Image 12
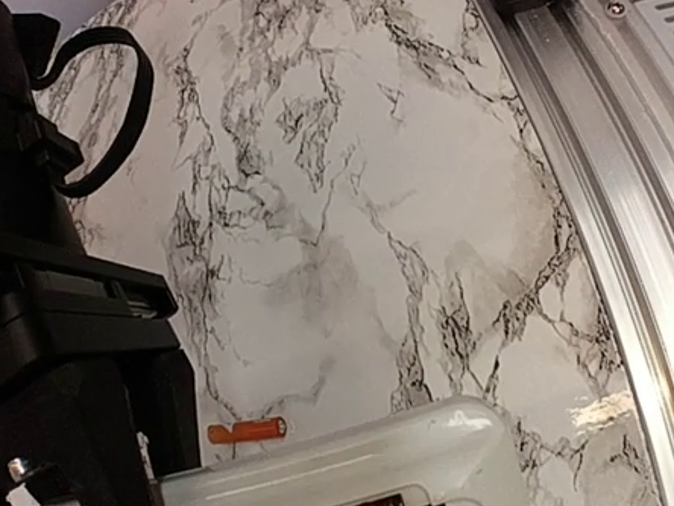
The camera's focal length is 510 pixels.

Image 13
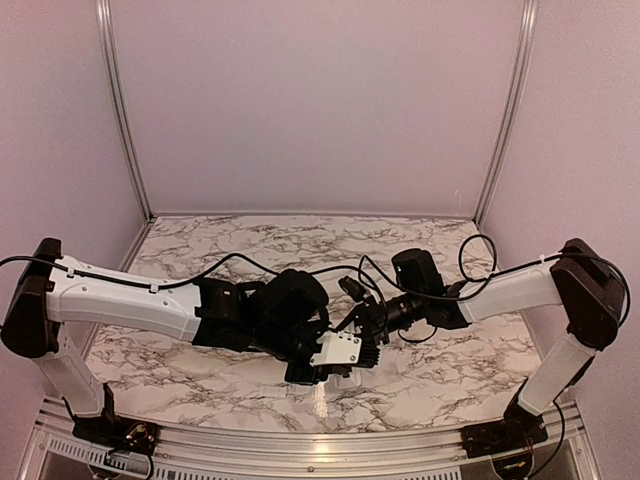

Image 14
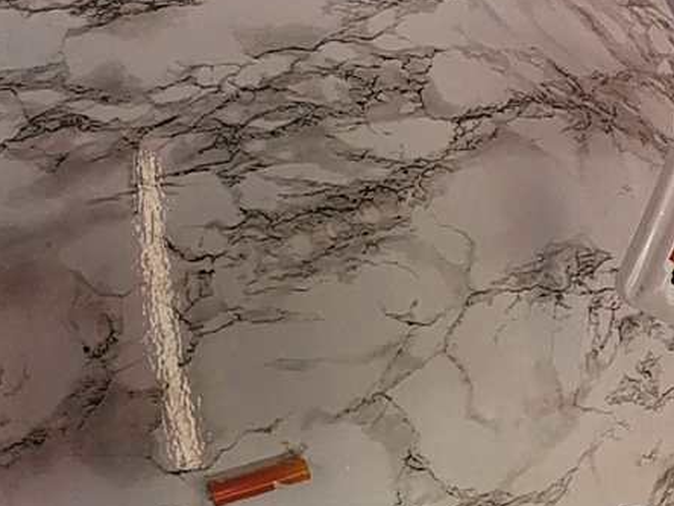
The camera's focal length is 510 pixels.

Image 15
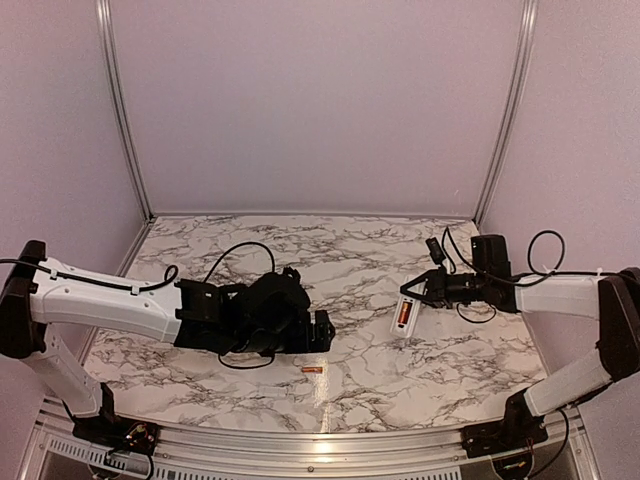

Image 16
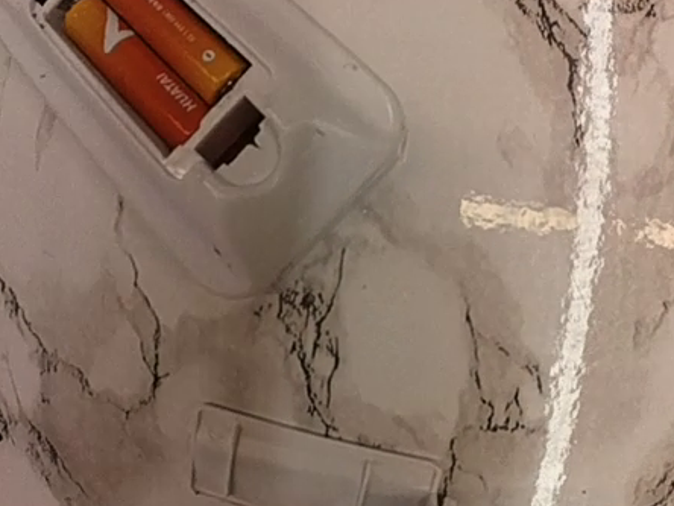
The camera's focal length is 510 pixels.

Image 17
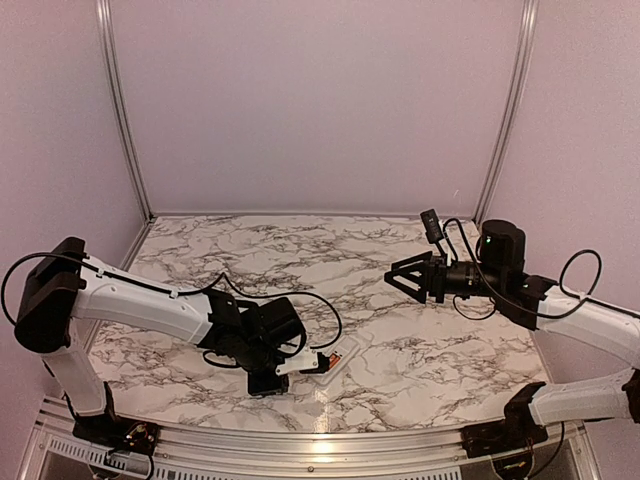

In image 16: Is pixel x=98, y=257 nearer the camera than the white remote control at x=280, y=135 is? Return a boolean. false
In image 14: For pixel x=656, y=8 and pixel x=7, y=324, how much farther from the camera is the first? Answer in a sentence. Seen from the camera, pixel x=656, y=8 lies further off than pixel x=7, y=324 by about 29.4cm.
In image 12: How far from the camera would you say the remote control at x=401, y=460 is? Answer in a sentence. The remote control at x=401, y=460 appears at a camera distance of 10.0cm.
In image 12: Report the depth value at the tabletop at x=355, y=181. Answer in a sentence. The tabletop at x=355, y=181 sits 27.3cm from the camera.
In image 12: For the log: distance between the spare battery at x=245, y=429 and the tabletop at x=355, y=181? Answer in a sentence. The distance of the spare battery at x=245, y=429 from the tabletop at x=355, y=181 is about 14.1cm.
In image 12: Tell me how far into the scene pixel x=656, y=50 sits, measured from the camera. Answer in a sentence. Relative to the camera, pixel x=656, y=50 sits at a depth of 22.7cm.
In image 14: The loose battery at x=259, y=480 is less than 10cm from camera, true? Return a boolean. false
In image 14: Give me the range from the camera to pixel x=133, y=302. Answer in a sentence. Pixel x=133, y=302 lies at roughly 20.5cm from the camera.
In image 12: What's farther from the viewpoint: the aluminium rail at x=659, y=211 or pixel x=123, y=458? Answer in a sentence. Seen from the camera, of the aluminium rail at x=659, y=211 and pixel x=123, y=458 the further one is the aluminium rail at x=659, y=211.
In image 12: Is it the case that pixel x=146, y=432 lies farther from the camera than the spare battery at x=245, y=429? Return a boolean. false
